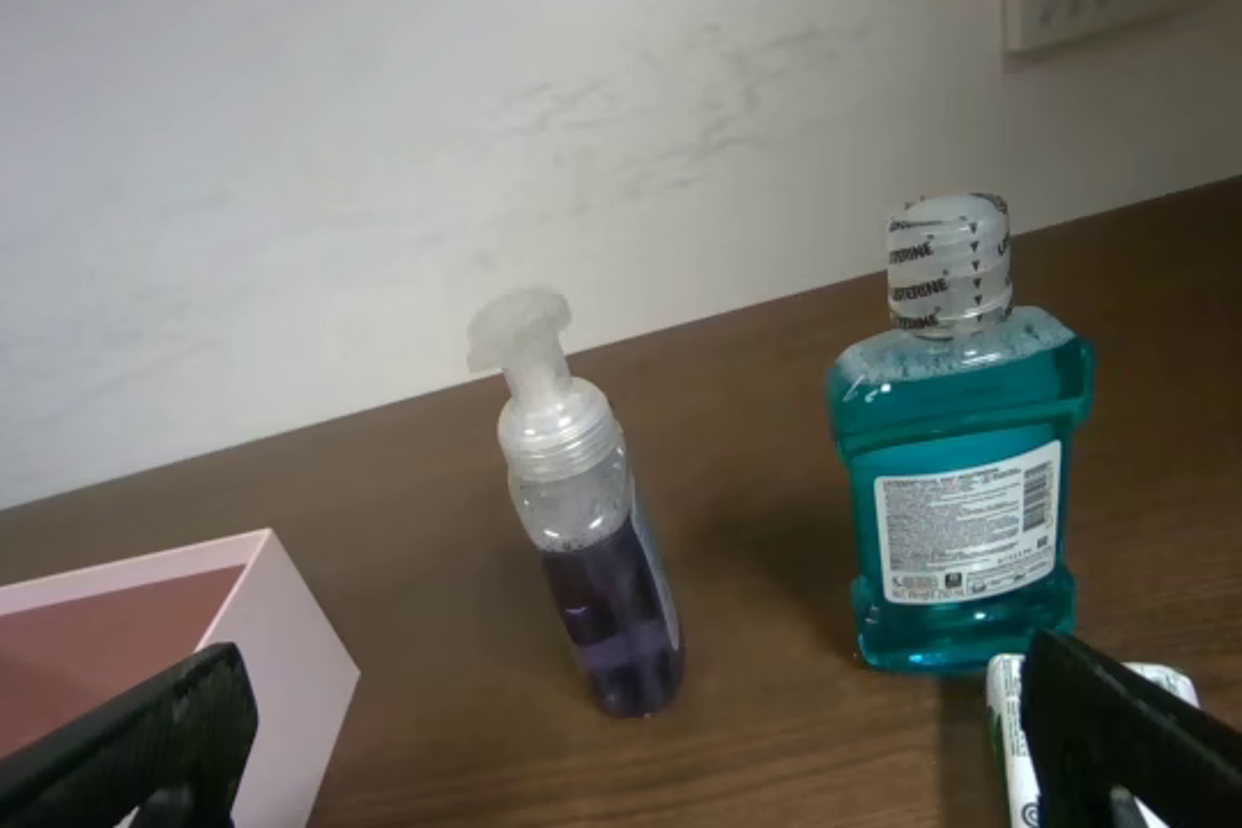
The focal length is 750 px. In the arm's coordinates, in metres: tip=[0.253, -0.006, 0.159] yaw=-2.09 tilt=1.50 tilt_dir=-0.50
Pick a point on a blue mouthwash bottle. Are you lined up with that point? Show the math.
Blue mouthwash bottle: at (960, 392)
Going straight down, the gripper lands: below the picture
Error right in the picture ~ 0.092 m
Error up in the picture ~ 0.127 m
Picture right, in the arm's axes = (cos(yaw), sin(yaw)) = (cos(-2.09), sin(-2.09)) = (-0.496, -0.868)
Picture up, in the arm's axes = (-sin(yaw), cos(yaw)) = (0.868, -0.496)
Move = error right * picture right + error up * picture up = 0.092 * (-0.496, -0.868) + 0.127 * (0.868, -0.496) = (0.065, -0.143) m
New position = tip + move = (0.253, -0.006) + (0.065, -0.143) = (0.318, -0.149) m
Length of the move = sqrt(0.065**2 + (-0.143)**2) = 0.157 m
Lined up (within 0.02 m)? 0.157 >= 0.02, so no
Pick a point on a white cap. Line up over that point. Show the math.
White cap: at (555, 426)
Going straight down, the gripper lands: below the picture
Error right in the picture ~ -0.029 m
Error up in the picture ~ 0.145 m
Picture right, in the arm's axes = (cos(yaw), sin(yaw)) = (cos(-2.09), sin(-2.09)) = (-0.496, -0.868)
Picture up, in the arm's axes = (-sin(yaw), cos(yaw)) = (0.868, -0.496)
Move = error right * picture right + error up * picture up = -0.029 * (-0.496, -0.868) + 0.145 * (0.868, -0.496) = (0.140, -0.047) m
New position = tip + move = (0.253, -0.006) + (0.140, -0.047) = (0.393, -0.053) m
Length of the move = sqrt(0.140**2 + (-0.047)**2) = 0.148 m
Lined up already (within 0.02 m)? 0.148 >= 0.02, so no
